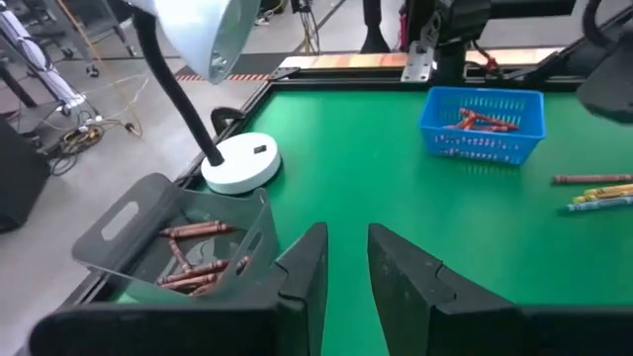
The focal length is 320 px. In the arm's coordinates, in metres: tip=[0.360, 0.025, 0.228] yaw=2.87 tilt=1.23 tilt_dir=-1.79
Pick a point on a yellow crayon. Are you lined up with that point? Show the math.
Yellow crayon: at (614, 188)
Spot straight below the gripper: below the image
Gap right in the image ≈ 0.303 m
Gap up in the image ≈ 0.207 m
Image right, in the arm's axes = (cos(yaw), sin(yaw)) = (cos(2.87), sin(2.87)) = (-0.963, 0.268)
Image up, in the arm's axes = (-sin(yaw), cos(yaw)) = (-0.268, -0.963)
Move = gap right × image right + gap up × image up = 0.303 × (-0.963, 0.268) + 0.207 × (-0.268, -0.963) = (-0.347, -0.118) m
New position = tip + move = (0.360, 0.025) + (-0.347, -0.118) = (0.013, -0.093) m
Distance to move = √((-0.347)² + (-0.118)²) = 0.367 m
Lined up (within 0.02 m)? 0.367 ≥ 0.02, so no
